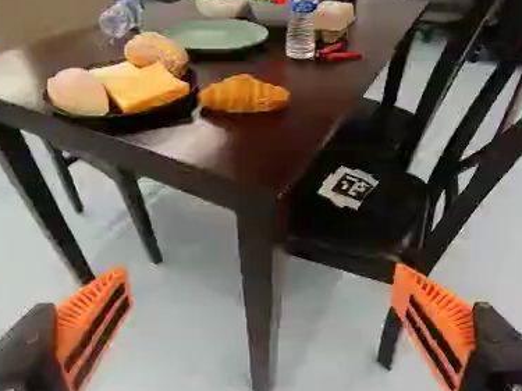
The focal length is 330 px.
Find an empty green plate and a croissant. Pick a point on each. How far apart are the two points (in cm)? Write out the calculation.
Empty green plate: at (220, 36), depth ~ 83.3 cm
Croissant: at (245, 95), depth ~ 50.7 cm
Offset in the image plane ~ 26.8 cm
Depth offset = 83.3 - 50.7 = 32.6 cm
Straight-line distance = sqrt(offset in the image plane**2 + depth offset**2) = sqrt(26.8**2 + 32.6**2) = 42.2 cm
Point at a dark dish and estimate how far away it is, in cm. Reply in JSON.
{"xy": [167, 116], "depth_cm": 51.5}
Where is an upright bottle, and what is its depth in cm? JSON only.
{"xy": [304, 3], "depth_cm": 63.8}
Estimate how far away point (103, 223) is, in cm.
133.2
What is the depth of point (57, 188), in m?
1.477
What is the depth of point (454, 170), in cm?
79.1
